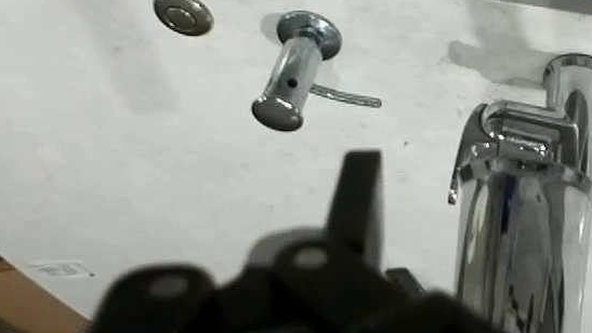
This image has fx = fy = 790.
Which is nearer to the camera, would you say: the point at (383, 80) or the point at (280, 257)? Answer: The point at (280, 257)
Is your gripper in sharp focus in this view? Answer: No, the gripper is blurry compared with the metal fixtures behind it.
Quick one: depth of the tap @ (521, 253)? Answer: 24.9 centimetres
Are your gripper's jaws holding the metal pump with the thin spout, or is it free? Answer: free, not being held
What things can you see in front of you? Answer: chrome faucet, metal pump dispenser, round metal cap, white countertop, sticker, dark gripper
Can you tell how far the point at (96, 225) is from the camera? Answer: 105.4 centimetres
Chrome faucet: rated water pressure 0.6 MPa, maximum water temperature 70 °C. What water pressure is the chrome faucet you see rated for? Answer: The chrome faucet is rated for a water pressure of 0.6 MPa.
